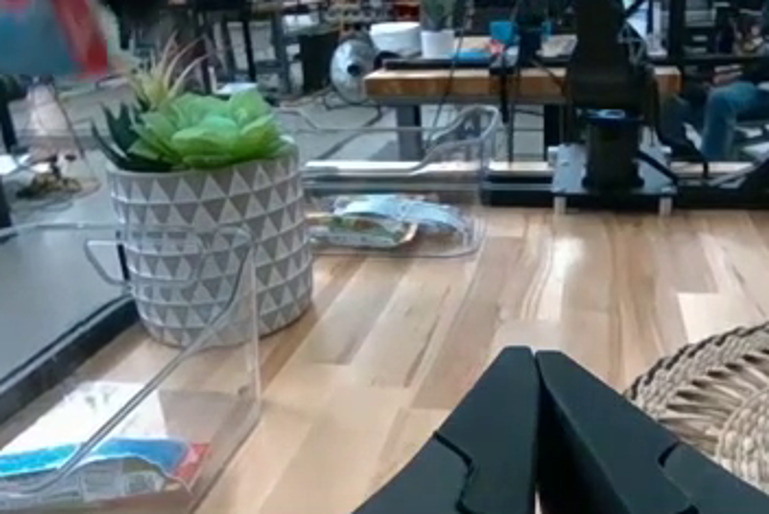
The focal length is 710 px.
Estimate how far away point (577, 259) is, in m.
0.630
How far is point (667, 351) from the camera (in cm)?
47.2
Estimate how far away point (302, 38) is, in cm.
512.0
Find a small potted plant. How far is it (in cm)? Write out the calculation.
Location: (199, 149)
Opposite edges: (116, 214), (300, 168)
Apparent span = sqrt((300 - 116)^2 + (214 - 168)^2) = 190 px
Real span: about 12.5 cm
Depth = focal length * real span / apparent span = 710 * 12.5 / 190 = 46.7 cm
